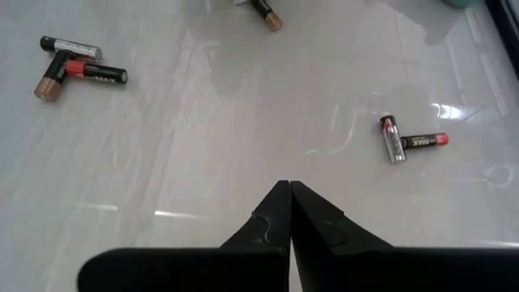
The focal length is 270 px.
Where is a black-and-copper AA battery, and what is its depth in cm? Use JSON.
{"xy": [47, 92], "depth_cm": 22.6}
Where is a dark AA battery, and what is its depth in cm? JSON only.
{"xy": [420, 141], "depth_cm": 26.2}
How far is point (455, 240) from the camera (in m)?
0.237
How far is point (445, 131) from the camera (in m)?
0.286
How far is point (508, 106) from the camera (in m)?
0.315
